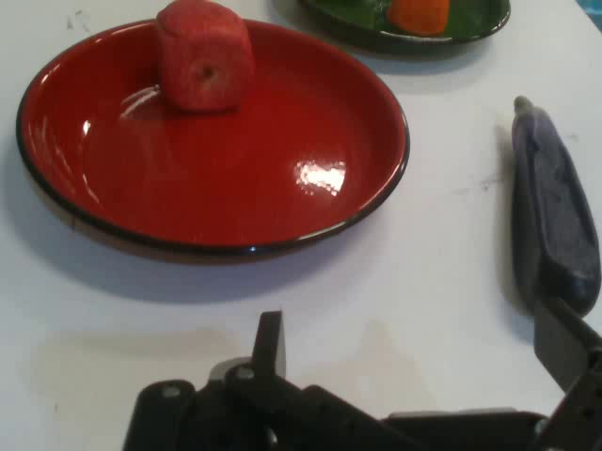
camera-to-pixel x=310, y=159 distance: 39.5 cm.
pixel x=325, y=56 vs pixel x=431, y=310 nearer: Pixel x=431, y=310.
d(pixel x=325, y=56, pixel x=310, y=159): 9.3 cm.
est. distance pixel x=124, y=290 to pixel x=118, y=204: 6.3 cm.
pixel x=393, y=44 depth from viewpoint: 49.4 cm.
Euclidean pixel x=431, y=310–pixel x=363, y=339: 4.7 cm.
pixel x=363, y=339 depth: 30.7 cm.
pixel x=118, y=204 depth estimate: 34.4 cm.
